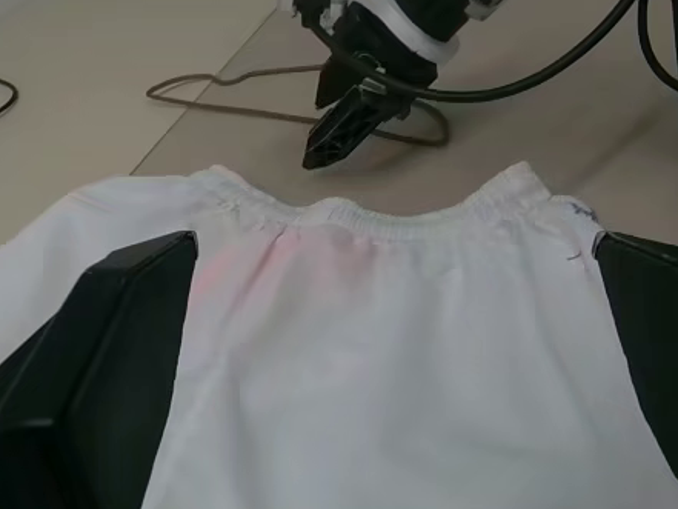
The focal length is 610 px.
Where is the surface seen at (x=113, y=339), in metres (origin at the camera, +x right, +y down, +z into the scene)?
(-0.026, 0.010, 0.069)

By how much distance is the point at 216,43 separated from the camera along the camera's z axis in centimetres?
59.7

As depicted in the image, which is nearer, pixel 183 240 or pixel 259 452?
pixel 183 240

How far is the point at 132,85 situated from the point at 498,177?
0.38m

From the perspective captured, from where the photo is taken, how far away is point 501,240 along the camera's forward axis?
32.8 centimetres

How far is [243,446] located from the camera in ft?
0.89

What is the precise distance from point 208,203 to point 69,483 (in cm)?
33.7

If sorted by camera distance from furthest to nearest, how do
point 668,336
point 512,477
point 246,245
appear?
point 246,245, point 512,477, point 668,336

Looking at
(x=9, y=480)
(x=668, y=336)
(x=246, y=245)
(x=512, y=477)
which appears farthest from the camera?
(x=246, y=245)

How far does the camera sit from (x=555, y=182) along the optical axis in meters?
0.37

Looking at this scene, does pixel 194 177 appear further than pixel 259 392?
Yes

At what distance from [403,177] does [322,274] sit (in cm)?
10.1

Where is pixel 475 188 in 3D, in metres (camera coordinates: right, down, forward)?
(0.085, -0.042, 0.378)

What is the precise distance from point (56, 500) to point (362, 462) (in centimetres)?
21.0

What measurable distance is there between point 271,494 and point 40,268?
0.745 feet

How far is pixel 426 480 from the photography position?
0.25 metres

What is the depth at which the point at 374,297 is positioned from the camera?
31.9 cm

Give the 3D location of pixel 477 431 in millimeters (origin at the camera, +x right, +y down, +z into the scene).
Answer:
(59, 76, 265)

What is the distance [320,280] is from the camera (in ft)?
1.09

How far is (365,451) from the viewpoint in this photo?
26.5cm

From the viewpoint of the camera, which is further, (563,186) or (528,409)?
(563,186)

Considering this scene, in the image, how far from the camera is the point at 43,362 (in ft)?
0.22

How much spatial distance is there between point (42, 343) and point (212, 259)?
0.29m
